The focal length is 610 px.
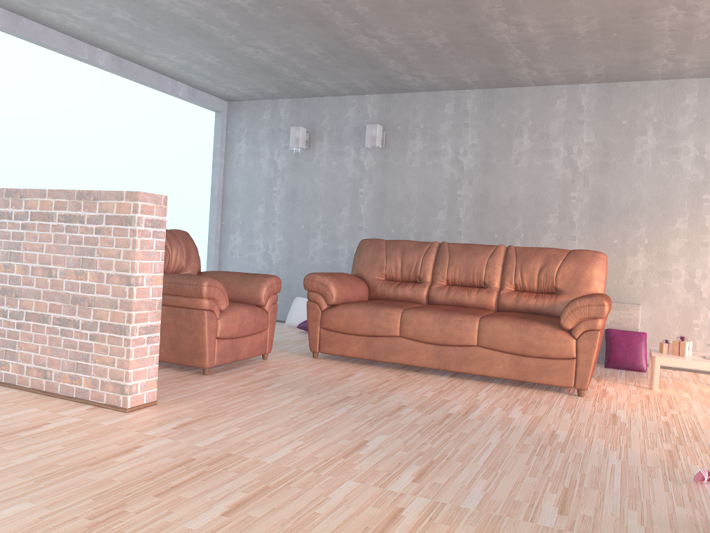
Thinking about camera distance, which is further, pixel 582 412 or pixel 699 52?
pixel 699 52

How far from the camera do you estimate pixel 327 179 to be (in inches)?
260

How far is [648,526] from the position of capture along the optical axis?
2013 mm

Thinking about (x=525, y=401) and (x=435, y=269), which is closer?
(x=525, y=401)

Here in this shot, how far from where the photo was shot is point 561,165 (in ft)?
18.4

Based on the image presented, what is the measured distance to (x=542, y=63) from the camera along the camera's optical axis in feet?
16.6

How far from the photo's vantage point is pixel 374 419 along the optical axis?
10.1 ft

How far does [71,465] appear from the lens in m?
2.23

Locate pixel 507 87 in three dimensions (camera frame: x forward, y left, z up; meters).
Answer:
(5.79, -1.43, 1.69)

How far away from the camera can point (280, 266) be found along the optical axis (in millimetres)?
6825

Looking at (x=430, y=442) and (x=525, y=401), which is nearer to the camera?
(x=430, y=442)

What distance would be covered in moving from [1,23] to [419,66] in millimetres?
3281

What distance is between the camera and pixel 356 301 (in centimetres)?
489

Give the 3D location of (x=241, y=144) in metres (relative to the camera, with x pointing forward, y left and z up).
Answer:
(7.04, 1.30, 1.39)

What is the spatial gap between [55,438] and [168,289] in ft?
4.74

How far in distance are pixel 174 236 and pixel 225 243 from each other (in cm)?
256

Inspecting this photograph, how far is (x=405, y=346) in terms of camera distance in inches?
173

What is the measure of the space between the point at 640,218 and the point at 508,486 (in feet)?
12.5

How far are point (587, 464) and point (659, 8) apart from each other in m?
2.90

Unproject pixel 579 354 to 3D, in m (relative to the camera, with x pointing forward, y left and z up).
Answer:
(3.91, -1.43, -0.56)

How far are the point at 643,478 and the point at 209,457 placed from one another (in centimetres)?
173

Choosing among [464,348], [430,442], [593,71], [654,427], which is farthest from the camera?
[593,71]

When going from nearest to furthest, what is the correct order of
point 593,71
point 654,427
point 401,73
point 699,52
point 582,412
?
point 654,427
point 582,412
point 699,52
point 593,71
point 401,73
